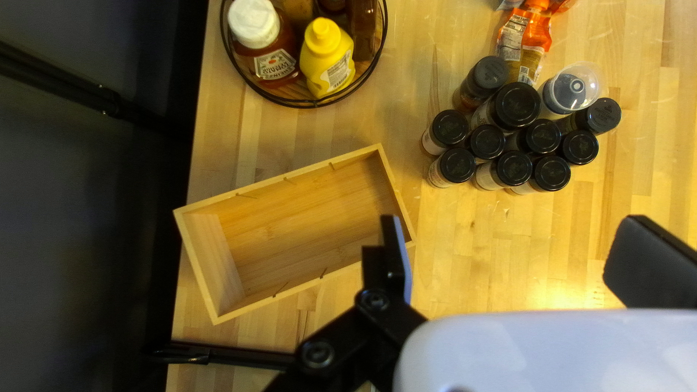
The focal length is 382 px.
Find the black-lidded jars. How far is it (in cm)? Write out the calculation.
Pixel: (515, 105)
Endpoints: (491, 96), (519, 128)
Size in the image = sqrt((519 - 491)^2 + (128 - 96)^2) = 43 px
Physical size: about 5.1 cm
Distance = focal length * physical size / size in the image = 382 * 5.1 / 43 = 45.3 cm
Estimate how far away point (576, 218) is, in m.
0.567
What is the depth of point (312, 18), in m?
0.476
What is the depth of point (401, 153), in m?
0.579
